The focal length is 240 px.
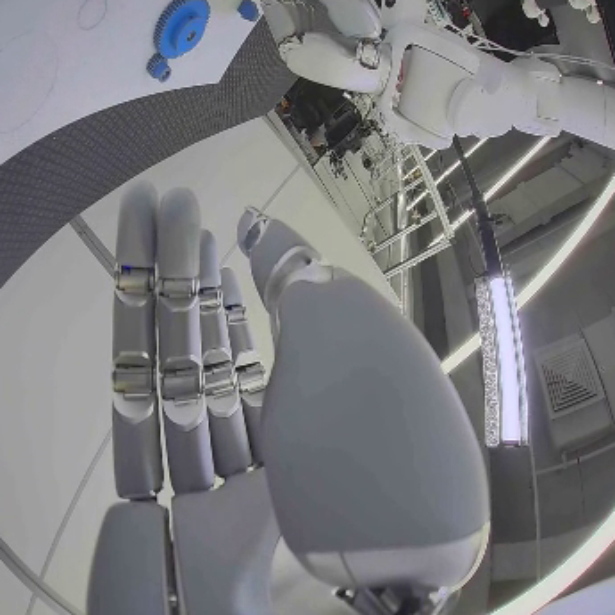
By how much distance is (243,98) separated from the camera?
0.453 m

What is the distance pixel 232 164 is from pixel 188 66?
102.5cm

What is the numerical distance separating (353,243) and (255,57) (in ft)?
4.303

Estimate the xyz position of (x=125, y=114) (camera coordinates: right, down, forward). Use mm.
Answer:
(-208, -184, 198)

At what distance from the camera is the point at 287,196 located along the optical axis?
1371mm

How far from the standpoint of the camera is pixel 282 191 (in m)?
1.349

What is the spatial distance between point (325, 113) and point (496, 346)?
1.850 metres

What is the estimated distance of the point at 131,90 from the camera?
6.84 inches

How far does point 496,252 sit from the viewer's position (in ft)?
1.865

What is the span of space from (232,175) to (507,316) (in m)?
1.255

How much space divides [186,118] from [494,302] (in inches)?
30.58

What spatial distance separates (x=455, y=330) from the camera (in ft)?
8.604

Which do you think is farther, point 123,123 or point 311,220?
point 311,220

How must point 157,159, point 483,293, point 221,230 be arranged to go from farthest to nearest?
point 221,230
point 483,293
point 157,159

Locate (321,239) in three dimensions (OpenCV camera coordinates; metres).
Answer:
(0.089, -0.335, 1.466)

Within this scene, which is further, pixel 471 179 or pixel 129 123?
pixel 471 179

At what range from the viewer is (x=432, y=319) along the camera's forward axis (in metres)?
2.870

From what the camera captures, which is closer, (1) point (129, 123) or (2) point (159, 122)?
(1) point (129, 123)

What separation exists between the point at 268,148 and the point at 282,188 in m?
0.207

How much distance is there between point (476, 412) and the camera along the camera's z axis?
203.9 centimetres

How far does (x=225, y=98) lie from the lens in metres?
0.386

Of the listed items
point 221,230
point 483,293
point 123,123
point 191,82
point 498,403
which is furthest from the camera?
point 221,230

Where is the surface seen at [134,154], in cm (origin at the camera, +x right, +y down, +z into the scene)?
(-24.8, -18.3, 26.9)
